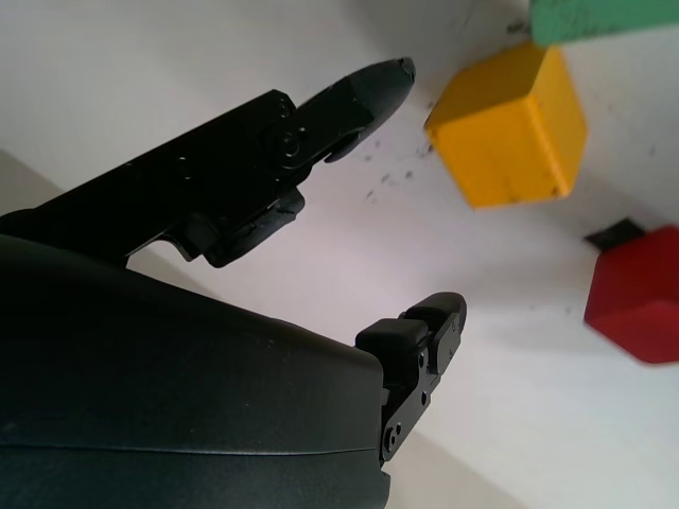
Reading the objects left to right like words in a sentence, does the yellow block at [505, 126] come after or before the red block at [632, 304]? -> Before
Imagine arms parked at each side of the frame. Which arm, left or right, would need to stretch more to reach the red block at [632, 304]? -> Left
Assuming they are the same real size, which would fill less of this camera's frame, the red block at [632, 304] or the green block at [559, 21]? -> The red block
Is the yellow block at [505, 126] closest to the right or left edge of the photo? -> Right
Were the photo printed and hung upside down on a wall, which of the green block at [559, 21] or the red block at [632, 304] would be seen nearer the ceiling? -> The red block
